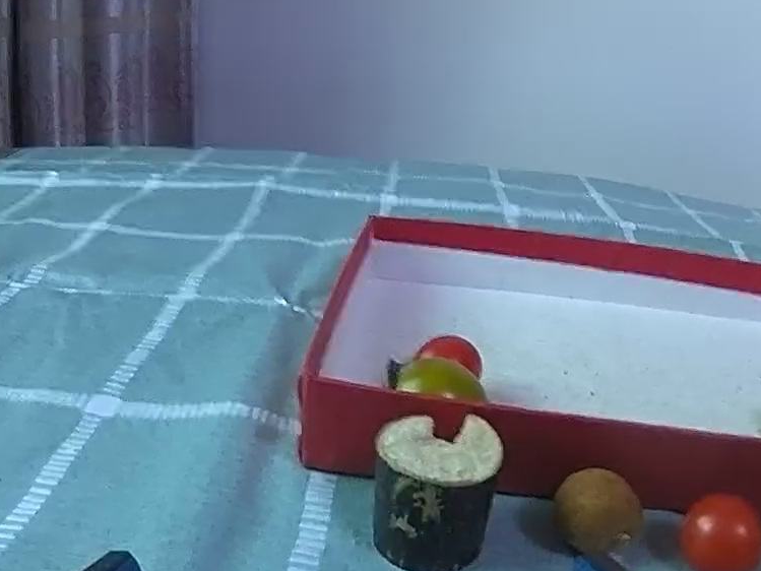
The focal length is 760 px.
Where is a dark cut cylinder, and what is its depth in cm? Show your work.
Location: (433, 489)
Edge pixels: (374, 493), (492, 495)
Size in pixels = √((492 − 374)² + (495 − 493)²) = 118 px
True size ≈ 3.2 cm
Depth = focal length × true size / size in pixels = 760 × 3.2 / 118 = 20.6 cm
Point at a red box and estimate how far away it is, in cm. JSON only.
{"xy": [653, 365], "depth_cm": 33.0}
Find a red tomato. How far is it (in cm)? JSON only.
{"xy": [721, 534], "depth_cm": 20.1}
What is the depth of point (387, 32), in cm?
117.0
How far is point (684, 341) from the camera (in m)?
0.355
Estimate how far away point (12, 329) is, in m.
0.325
